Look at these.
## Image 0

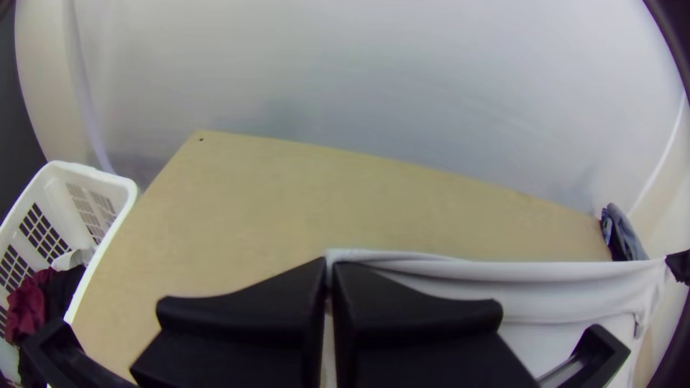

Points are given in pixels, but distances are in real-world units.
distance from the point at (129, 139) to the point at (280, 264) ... 54.6 cm.
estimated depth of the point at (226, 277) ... 20.6 cm.
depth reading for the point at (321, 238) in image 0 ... 25.1 cm.
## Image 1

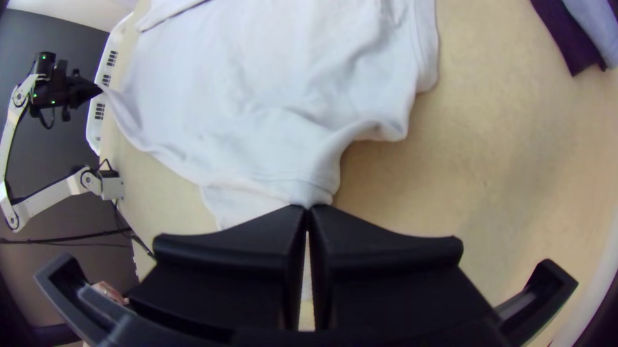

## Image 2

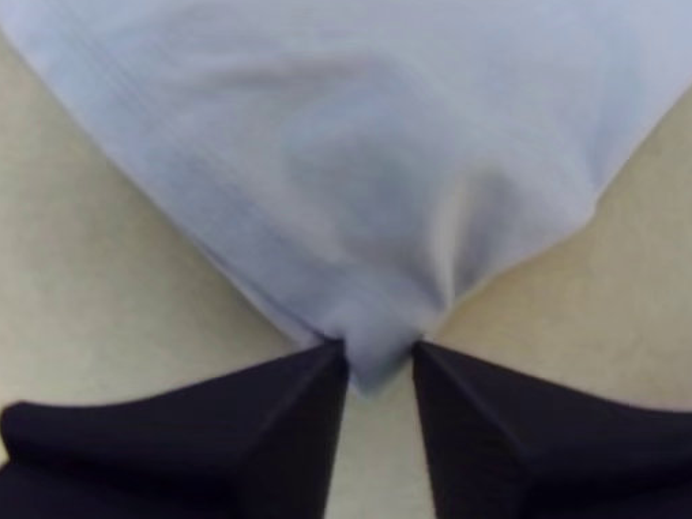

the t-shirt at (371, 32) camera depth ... 10.8 cm.
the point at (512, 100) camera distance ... 11.4 cm.
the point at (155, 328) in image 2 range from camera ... 12.1 cm.
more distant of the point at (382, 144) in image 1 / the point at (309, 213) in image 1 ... The point at (382, 144) in image 1.
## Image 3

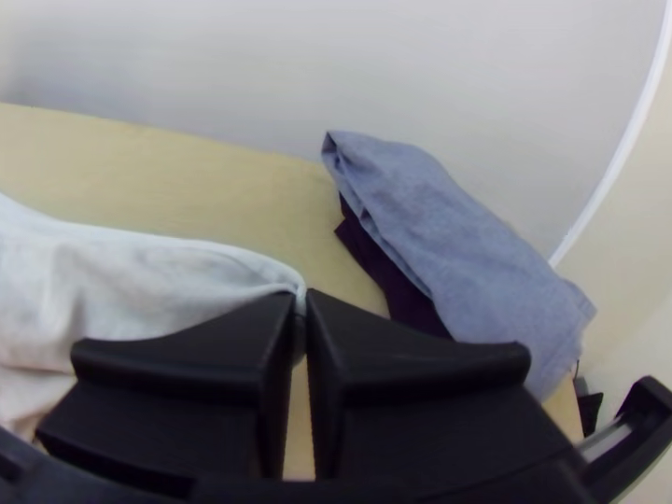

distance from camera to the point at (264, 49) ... 39.9 cm.
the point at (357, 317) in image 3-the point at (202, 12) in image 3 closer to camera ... The point at (357, 317) in image 3.
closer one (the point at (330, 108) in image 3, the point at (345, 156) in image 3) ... The point at (345, 156) in image 3.
